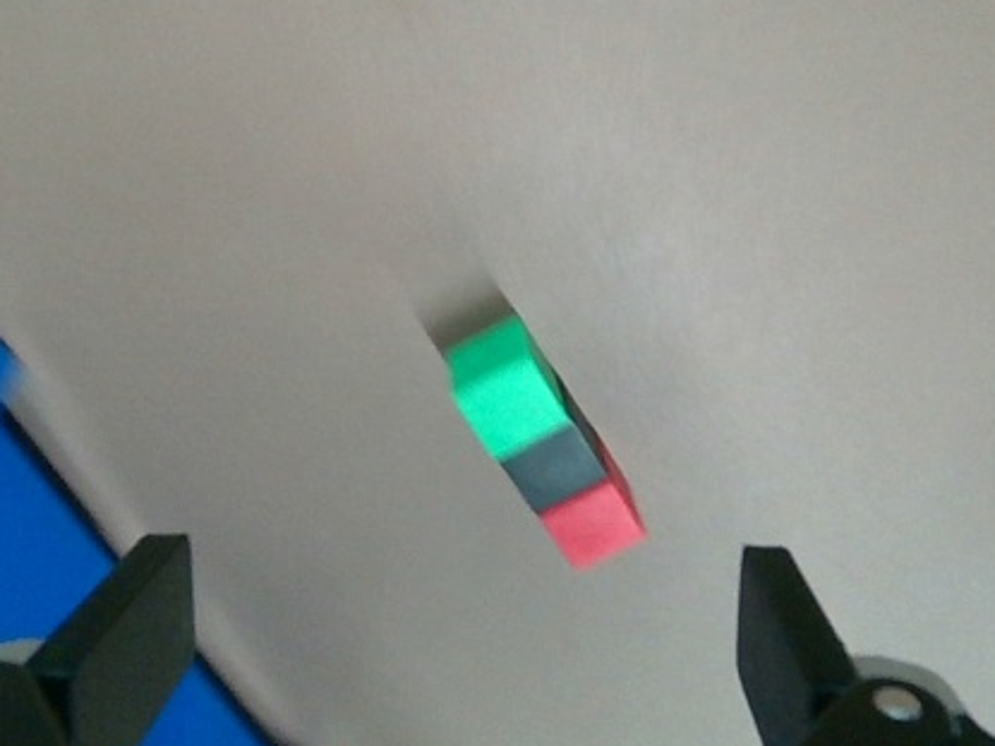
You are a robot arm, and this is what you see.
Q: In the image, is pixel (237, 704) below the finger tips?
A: yes
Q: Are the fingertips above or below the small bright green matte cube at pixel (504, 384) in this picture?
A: below
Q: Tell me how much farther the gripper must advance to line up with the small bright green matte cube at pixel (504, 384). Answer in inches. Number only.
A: 7.5
